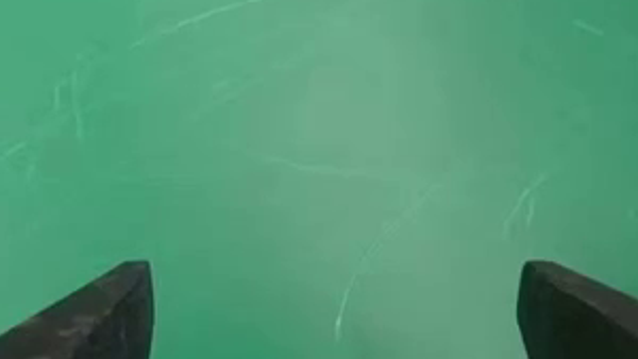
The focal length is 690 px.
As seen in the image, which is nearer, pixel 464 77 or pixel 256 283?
pixel 256 283

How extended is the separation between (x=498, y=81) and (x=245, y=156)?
3.01 inches

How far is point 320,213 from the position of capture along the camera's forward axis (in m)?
0.19

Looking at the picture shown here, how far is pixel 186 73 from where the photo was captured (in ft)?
0.64

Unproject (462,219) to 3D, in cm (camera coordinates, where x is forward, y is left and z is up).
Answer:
(19.1, -3.9, -1.1)

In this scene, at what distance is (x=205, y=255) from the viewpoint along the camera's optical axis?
0.18 meters

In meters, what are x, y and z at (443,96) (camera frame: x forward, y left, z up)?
(0.200, -0.035, 0.024)

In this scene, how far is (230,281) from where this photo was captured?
0.18 m

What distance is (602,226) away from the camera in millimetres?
195

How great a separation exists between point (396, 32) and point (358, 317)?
8.3cm

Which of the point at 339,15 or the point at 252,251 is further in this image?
the point at 339,15

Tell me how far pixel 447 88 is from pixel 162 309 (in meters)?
0.10

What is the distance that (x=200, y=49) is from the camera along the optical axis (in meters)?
0.20

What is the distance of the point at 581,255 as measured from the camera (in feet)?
0.63

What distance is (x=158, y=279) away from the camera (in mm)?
179

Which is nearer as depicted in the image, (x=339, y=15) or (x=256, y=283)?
(x=256, y=283)

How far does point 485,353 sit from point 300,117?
8.0cm

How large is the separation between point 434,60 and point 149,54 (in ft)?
0.27

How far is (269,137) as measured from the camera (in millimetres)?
192

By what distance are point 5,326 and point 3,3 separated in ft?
0.30

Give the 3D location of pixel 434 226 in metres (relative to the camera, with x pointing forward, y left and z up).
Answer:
(0.190, -0.031, -0.013)
